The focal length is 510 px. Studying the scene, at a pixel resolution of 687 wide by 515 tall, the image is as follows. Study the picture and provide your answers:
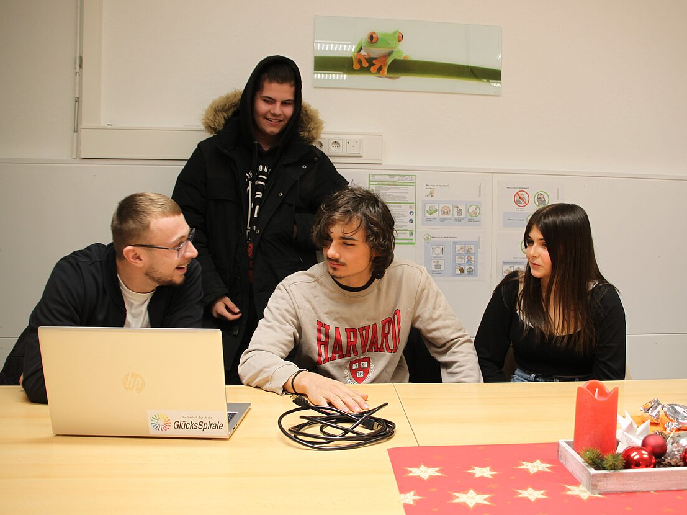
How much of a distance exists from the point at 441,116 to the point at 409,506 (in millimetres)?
2049

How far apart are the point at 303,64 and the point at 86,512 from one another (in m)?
2.07

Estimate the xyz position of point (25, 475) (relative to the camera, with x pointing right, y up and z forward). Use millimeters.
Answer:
(-554, -381, 895)

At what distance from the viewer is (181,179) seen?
84.9 inches

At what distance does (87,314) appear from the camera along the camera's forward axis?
149cm

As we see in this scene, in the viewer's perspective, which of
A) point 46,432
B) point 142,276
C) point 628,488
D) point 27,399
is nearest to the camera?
point 628,488

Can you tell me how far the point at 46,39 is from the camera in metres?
2.29

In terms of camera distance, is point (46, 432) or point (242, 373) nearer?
point (46, 432)

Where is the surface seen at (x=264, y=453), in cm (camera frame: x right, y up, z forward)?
(-15, -38, 99)

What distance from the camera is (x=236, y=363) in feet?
6.96

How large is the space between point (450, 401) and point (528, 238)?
2.78 ft

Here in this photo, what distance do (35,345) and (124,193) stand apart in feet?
3.73

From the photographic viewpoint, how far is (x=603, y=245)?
2.60 metres

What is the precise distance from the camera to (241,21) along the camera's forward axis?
2.36m

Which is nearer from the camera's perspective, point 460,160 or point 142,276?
point 142,276

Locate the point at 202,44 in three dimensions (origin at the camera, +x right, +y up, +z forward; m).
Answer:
(-0.65, 0.97, 2.35)

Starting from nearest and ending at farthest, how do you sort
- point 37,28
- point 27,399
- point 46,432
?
point 46,432 → point 27,399 → point 37,28

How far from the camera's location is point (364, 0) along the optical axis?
2418 mm

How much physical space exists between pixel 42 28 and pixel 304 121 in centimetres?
124

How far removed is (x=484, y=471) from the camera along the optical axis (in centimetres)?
91

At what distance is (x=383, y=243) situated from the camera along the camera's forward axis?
5.44ft

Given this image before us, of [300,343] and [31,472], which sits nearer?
[31,472]

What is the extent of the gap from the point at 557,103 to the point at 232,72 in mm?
1608
